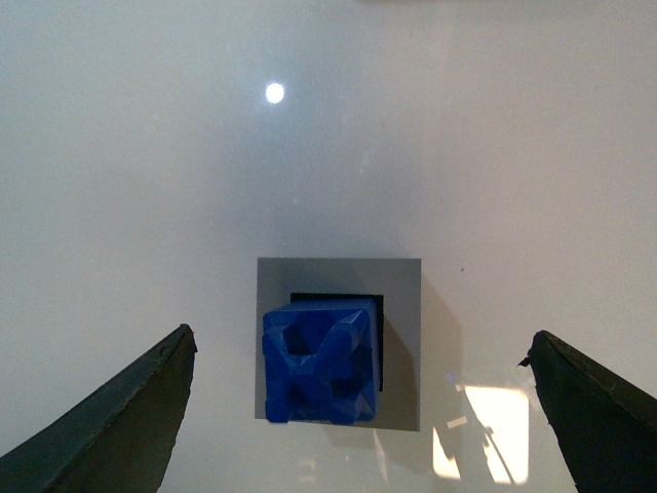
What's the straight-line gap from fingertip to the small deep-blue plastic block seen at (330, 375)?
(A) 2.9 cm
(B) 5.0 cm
(B) 5.0 cm
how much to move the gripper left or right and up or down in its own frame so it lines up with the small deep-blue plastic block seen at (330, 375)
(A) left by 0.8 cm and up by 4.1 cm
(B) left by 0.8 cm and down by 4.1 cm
(B) left by 0.8 cm and down by 4.1 cm
